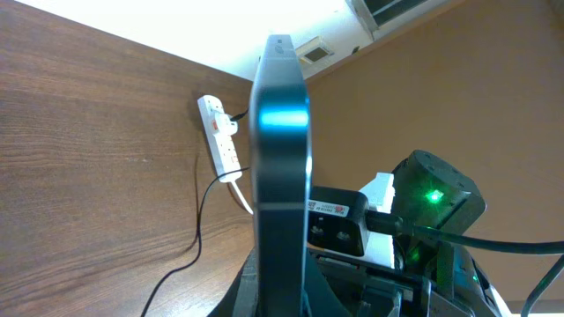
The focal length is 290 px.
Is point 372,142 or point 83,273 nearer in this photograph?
point 83,273

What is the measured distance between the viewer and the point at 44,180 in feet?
1.220

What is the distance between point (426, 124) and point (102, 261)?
877 millimetres

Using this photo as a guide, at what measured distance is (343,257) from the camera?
204 mm

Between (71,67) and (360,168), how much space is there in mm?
824

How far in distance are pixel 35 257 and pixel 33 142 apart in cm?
14.9

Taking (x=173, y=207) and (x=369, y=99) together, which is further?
(x=369, y=99)

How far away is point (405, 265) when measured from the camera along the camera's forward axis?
24.7cm

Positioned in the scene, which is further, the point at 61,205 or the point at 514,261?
the point at 514,261

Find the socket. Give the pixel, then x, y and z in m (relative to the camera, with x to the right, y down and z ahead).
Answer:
(220, 136), at (-0.142, -0.051, 0.659)

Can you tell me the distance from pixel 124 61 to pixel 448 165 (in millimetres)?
566

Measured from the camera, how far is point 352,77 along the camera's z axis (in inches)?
38.85

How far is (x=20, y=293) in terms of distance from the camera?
1.044ft

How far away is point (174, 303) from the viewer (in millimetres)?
463

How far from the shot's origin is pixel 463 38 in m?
0.814

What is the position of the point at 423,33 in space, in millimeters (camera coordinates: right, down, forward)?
(430, -385, 867)

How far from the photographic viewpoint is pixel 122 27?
1.739 ft

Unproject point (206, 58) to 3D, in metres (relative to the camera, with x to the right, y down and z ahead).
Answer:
(-0.192, -0.255, 0.723)

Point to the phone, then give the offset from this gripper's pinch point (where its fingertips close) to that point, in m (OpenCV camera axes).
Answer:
(280, 158), offset (0.001, -0.034, -0.046)
